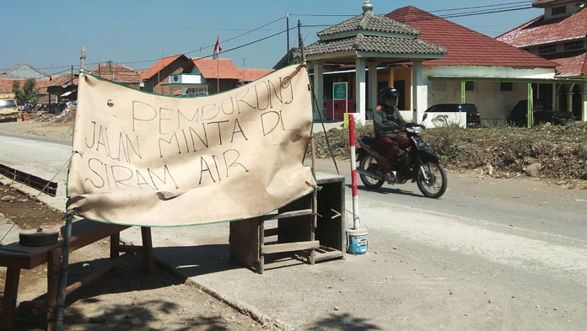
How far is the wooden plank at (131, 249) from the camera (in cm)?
599.2
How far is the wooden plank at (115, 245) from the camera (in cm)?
591.4
